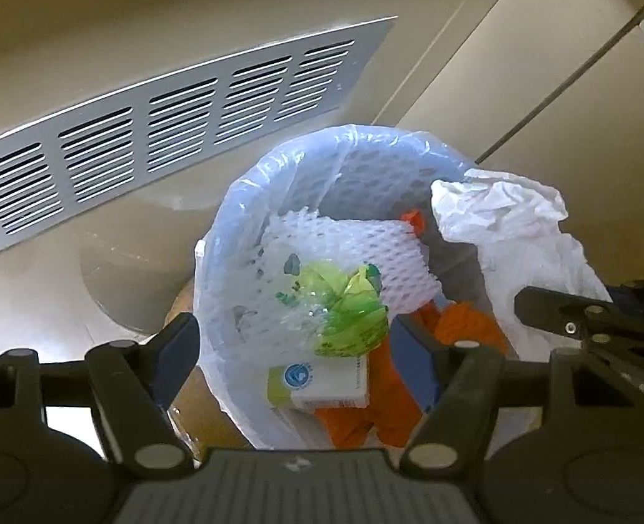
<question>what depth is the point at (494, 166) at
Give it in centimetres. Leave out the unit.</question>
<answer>33.1</answer>
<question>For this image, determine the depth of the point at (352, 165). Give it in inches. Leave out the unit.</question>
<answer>12.9</answer>
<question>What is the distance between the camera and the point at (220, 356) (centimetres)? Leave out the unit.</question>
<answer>23.8</answer>
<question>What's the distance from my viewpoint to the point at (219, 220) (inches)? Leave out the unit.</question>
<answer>10.3</answer>
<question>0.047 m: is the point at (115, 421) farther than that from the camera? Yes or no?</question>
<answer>yes</answer>
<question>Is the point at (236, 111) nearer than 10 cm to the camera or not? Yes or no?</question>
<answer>no</answer>
